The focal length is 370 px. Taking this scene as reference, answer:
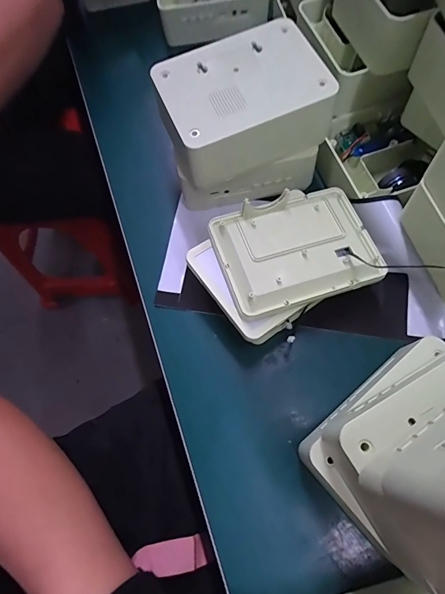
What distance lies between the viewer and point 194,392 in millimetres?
376

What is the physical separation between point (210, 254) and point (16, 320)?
98.3cm

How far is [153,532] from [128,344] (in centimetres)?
86.3

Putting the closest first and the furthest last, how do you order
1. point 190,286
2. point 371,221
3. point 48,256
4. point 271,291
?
point 271,291 < point 371,221 < point 190,286 < point 48,256

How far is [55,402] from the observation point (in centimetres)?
124.7

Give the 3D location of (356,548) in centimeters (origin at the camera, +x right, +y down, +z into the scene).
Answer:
(11.0, 20.5, 29.8)

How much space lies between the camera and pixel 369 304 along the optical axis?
1.094 feet

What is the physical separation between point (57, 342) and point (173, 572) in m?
0.951

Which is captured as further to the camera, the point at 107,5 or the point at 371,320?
the point at 107,5

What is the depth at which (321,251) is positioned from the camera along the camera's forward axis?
31.4 centimetres

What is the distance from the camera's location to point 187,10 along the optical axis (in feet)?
1.464

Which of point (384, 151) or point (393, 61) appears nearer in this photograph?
point (393, 61)

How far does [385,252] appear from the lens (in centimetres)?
33.7

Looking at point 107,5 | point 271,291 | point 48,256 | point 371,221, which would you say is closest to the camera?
point 271,291

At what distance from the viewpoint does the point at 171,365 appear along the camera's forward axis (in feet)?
1.233

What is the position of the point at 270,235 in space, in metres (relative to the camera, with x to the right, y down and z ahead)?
(0.042, -0.053, 0.317)

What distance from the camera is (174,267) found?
1.303ft

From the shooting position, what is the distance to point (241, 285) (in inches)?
11.69

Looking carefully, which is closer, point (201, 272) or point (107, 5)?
point (201, 272)

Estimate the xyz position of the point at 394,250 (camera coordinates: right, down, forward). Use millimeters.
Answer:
(157, -42, 332)

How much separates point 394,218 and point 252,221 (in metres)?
0.131

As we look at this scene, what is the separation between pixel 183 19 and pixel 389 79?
0.888ft

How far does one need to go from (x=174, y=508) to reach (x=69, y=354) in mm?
905
